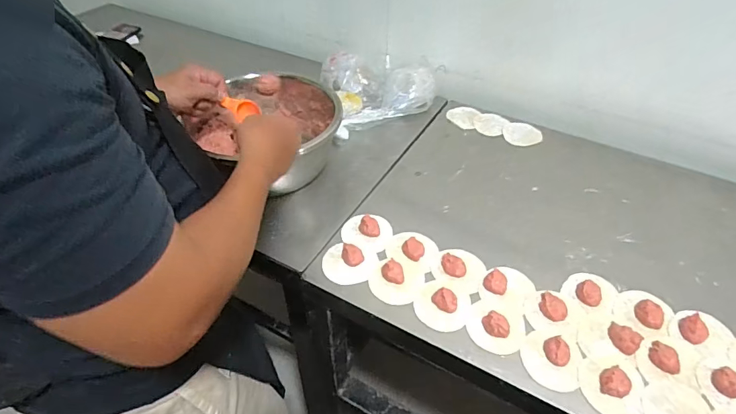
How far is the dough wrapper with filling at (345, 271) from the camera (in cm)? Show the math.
Endpoints: (321, 261), (378, 261)
True size ≈ 8.8 cm
Size in the image = 378 − 321 = 57 px
Focal length ≈ 450 px
Depth = focal length × true size / size in the image = 450 × 8.8 / 57 = 69.5 cm
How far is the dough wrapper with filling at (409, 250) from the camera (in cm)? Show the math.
Endpoints: (390, 239), (433, 259)
True size ≈ 7.6 cm
Size in the image = √((433 − 390)² + (259 − 239)²) = 47 px
Depth = focal length × true size / size in the image = 450 × 7.6 / 47 = 72.8 cm
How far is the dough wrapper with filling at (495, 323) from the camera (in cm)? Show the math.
Endpoints: (465, 326), (525, 326)
True size ≈ 8.3 cm
Size in the image = 525 − 465 = 60 px
Depth = focal length × true size / size in the image = 450 × 8.3 / 60 = 62.3 cm
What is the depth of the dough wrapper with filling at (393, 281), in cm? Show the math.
Endpoints: (373, 269), (416, 295)
True size ≈ 7.5 cm
Size in the image = √((416 − 373)² + (295 − 269)²) = 50 px
Depth = focal length × true size / size in the image = 450 × 7.5 / 50 = 67.5 cm
